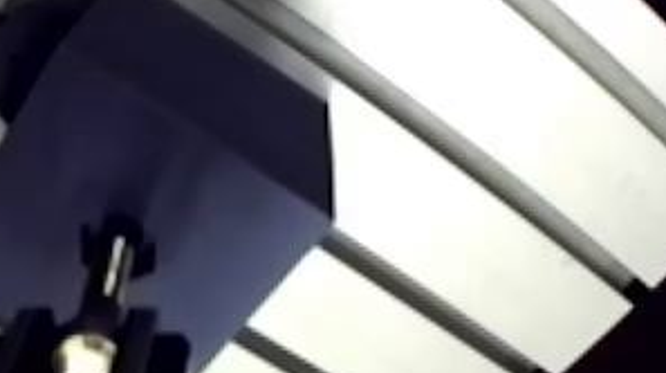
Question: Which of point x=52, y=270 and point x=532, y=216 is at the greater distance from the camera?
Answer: I think point x=532, y=216.

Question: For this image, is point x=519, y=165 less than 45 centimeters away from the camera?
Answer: yes

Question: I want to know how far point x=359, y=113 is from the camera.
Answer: 26.1 centimeters, roughly.

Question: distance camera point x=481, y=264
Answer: Its depth is about 28.6 centimeters.

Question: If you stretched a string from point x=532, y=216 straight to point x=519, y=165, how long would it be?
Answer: I get 2.6 centimeters.

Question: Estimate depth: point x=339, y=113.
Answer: Approximately 26.1 centimeters.

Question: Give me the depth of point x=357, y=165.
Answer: 26.9 centimeters.

